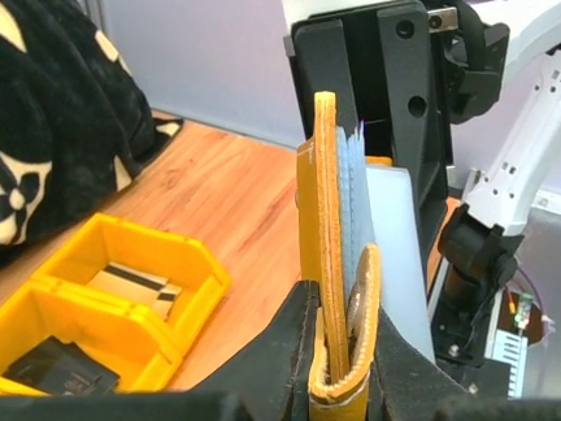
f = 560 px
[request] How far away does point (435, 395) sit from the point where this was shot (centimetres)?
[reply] about 7.6cm
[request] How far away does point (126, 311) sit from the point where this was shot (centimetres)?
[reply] about 59.2cm
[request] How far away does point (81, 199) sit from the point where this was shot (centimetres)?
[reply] about 77.6cm
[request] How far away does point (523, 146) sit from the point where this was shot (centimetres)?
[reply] about 56.4cm
